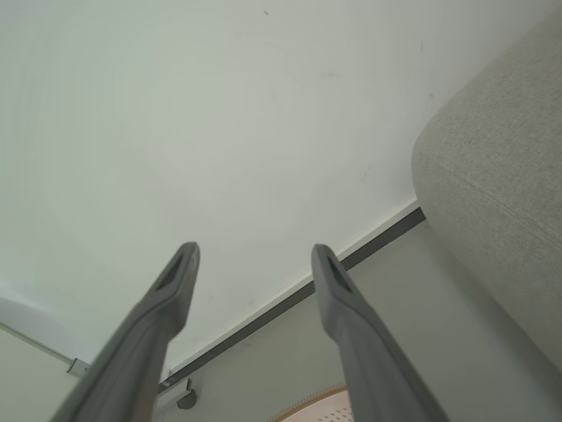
the point at (236, 48) vs the point at (19, 363) farther	The point at (19, 363).
d(the point at (236, 48), the point at (272, 191))	30.0 centimetres.
distance camera to the point at (49, 130)	59.0 centimetres.
the point at (272, 191) distance from lens	69.1 centimetres.
lens-to-point at (160, 223) distance	71.2 centimetres.
